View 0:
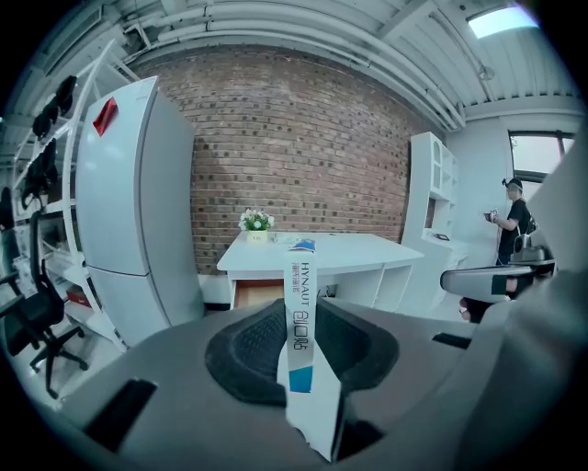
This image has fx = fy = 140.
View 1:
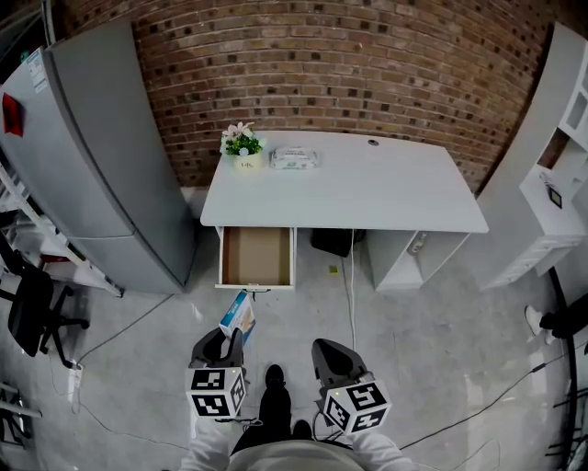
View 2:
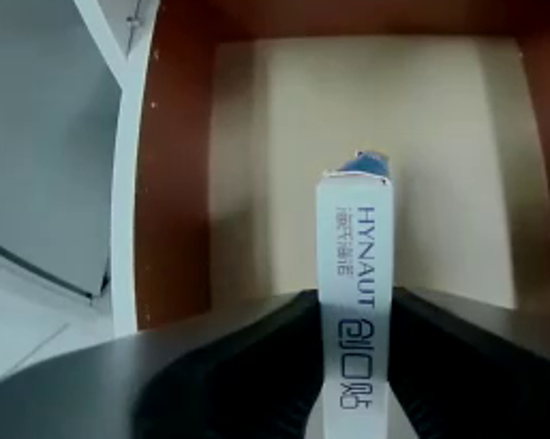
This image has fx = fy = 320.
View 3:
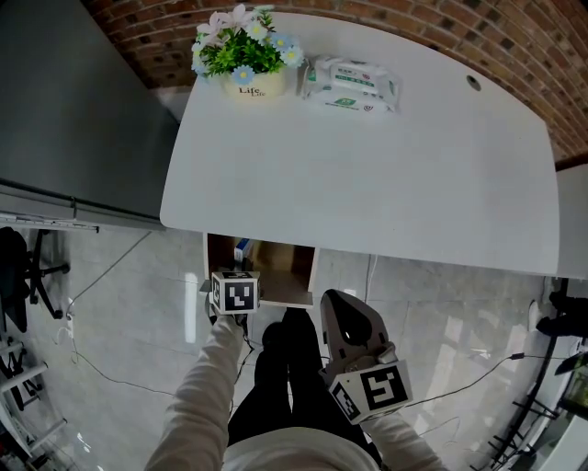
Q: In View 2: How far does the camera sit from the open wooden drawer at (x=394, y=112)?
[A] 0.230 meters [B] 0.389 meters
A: [A] 0.230 meters
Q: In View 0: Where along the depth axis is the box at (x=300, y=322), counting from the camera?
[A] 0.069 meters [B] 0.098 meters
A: [B] 0.098 meters
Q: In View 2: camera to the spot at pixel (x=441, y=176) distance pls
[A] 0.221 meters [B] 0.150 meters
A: [A] 0.221 meters
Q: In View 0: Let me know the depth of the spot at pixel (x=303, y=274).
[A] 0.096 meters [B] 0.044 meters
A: [A] 0.096 meters
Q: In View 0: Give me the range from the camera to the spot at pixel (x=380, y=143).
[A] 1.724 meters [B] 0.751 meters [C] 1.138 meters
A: [C] 1.138 meters
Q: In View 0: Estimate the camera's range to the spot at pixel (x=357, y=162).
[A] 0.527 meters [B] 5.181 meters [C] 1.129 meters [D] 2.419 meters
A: [C] 1.129 meters
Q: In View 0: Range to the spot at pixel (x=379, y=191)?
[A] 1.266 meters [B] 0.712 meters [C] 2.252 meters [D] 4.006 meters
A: [A] 1.266 meters
